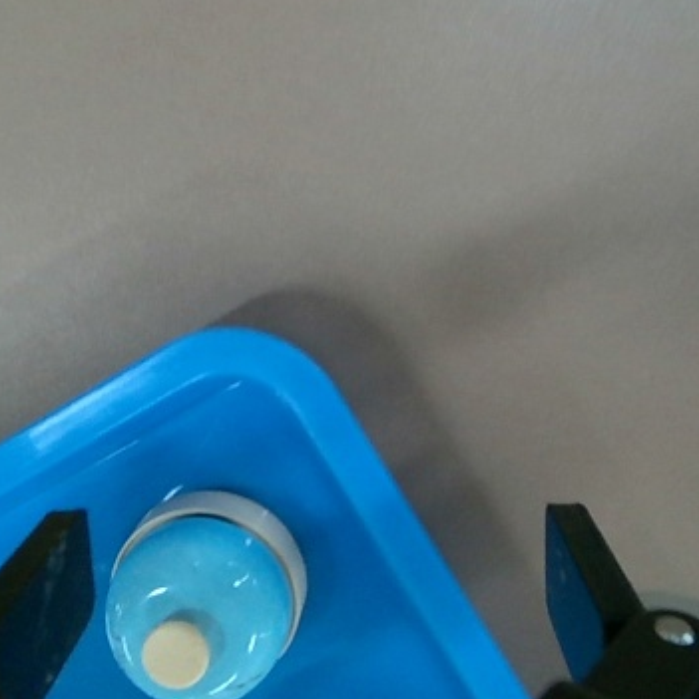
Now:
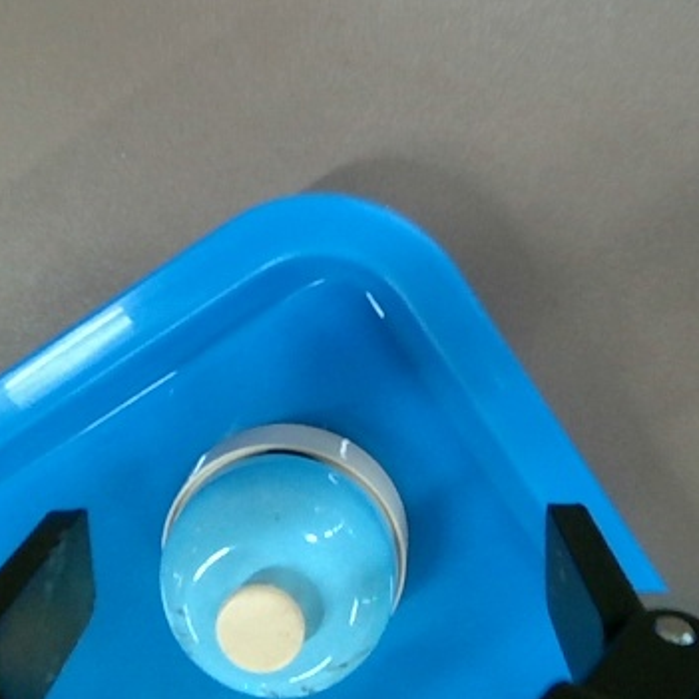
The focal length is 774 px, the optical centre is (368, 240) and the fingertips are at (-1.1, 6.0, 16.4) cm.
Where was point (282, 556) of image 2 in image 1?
[197, 600]
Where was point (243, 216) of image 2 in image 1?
[179, 341]
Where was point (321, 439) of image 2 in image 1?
[240, 505]
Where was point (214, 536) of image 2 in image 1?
[148, 579]
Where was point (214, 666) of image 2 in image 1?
[141, 681]
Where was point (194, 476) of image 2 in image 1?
[139, 529]
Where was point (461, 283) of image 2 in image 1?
[343, 408]
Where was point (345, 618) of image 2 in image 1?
[244, 648]
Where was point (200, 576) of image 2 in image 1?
[135, 610]
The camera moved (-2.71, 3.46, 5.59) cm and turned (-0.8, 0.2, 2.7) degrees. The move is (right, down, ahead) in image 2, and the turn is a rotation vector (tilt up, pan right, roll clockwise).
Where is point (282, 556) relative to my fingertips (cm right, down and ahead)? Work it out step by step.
In image 1: (197, 600)
Lens distortion: small
With the camera's turn undone = (197, 600) rotated by (0.8, -0.2, -2.7) degrees = (212, 595)
Disparity in x = 212 − 282 = -70 px
Pixels from centre = 212 − 368 = -156 px
Depth = (focal length × move right − pixels from centre × move ahead) ÷ disparity = (774 × (-2.71) − (-156) × 5.59) ÷ (-70) = (-2097.54 − (-872.04)) ÷ (-70) = -1225.5 ÷ (-70) = 17.5 cm
Right of the camera = (x − centre x) × depth ÷ focal length = (282 − 368) × 17.5 ÷ 774 = -1.9 cm
Down from the camera = (y − centre y) × depth ÷ focal length = (556 − 240) × 17.5 ÷ 774 = 7.1 cm
From the fingertips = (right, down, depth) − fingertips = (-1.9, 7.1, 17.5) − (-1.1, 6.0, 16.4) = (-0.8, 1.1, 1.1) cm
Is that point where the fingertips would close? maybe
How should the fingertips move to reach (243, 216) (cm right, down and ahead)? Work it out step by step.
In image 1: (179, 341)
Lens distortion: small
With the camera's turn undone = (179, 341) rotated by (0.8, -0.2, -2.7) degrees = (181, 339)
Disparity in y = 339 − 216 = 123 px
Pixels from centre = 339 − 240 = 99 px
Depth = (focal length × move down − pixels from centre × move ahead) ÷ disparity = (774 × 3.46 − 99 × 5.59) ÷ 123 = (2678.04 − 553.41) ÷ 123 = 2124.63 ÷ 123 = 17.3 cm
Right of the camera = (x − centre x) × depth ÷ focal length = (243 − 368) × 17.3 ÷ 774 = -2.8 cm
Down from the camera = (y − centre y) × depth ÷ focal length = (216 − 240) × 17.3 ÷ 774 = -0.5 cm
From the fingertips = (right, down, depth) − fingertips = (-2.8, -0.5, 17.3) − (-1.1, 6.0, 16.4) = (-1.7, -6.5, 0.9) cm
Is that point where the fingertips would close? no
